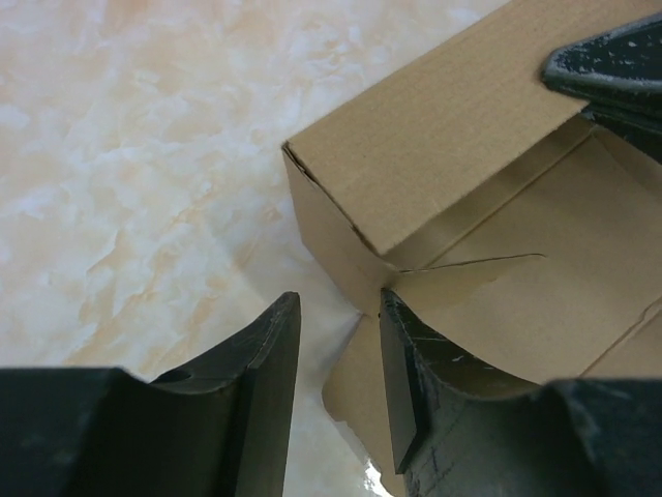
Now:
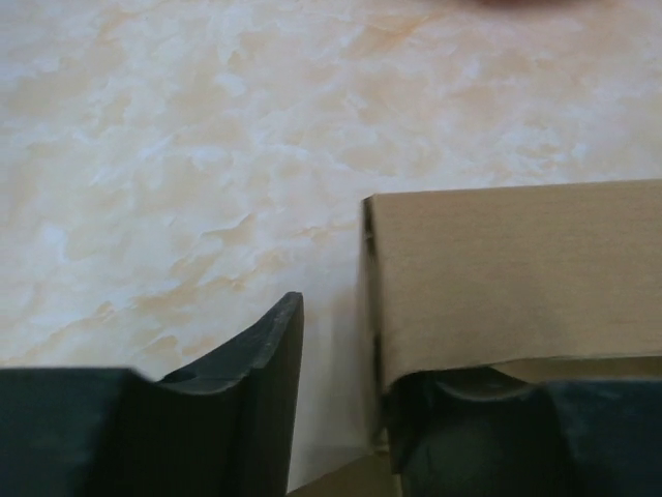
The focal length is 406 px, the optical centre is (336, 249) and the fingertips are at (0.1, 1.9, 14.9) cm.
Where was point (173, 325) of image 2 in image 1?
[115, 358]
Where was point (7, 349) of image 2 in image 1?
out of view
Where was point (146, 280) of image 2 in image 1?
[63, 339]
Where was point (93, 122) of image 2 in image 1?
out of view
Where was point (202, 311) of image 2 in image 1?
[133, 333]
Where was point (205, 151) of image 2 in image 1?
[32, 198]
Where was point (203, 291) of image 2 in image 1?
[122, 317]
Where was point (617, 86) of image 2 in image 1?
out of view
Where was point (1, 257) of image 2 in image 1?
out of view
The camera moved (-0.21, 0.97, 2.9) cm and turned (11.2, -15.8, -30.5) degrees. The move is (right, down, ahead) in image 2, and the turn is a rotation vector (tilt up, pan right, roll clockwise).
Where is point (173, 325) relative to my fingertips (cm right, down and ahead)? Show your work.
Match in image 1: (115, 358)
Lens distortion: small, but the shift is too small to rely on once the turn is undone
Depth ≈ 18.4 cm
Right of the camera = (x − centre x) × depth / focal length = (173 − 336) × 18.4 / 406 = -7.4 cm
Down from the camera = (y − centre y) × depth / focal length = (325 − 249) × 18.4 / 406 = 3.4 cm
Offset = (right, down, depth) − fingertips = (-7.4, 3.4, 18.4) − (0.1, 1.9, 14.9) = (-7.5, 1.5, 3.5) cm
Would the fingertips close on that exact spot? no
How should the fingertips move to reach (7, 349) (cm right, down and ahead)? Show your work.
Match in image 1: out of view, so can't triangulate
Depth ≈ 18.1 cm
Right of the camera ≈ -14.9 cm
Down from the camera ≈ 4.5 cm
Offset = (right, down, depth) − fingertips = (-14.9, 4.5, 18.1) − (0.1, 1.9, 14.9) = (-15.0, 2.6, 3.2) cm
Would the fingertips close on that exact spot? no
